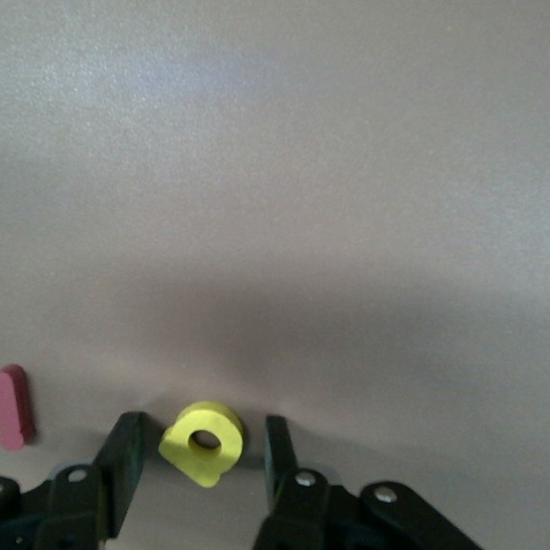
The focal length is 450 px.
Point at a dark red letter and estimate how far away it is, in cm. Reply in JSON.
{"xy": [13, 406], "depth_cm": 14.9}
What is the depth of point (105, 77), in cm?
13.8
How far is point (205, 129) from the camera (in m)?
0.140
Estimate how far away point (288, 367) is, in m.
0.152
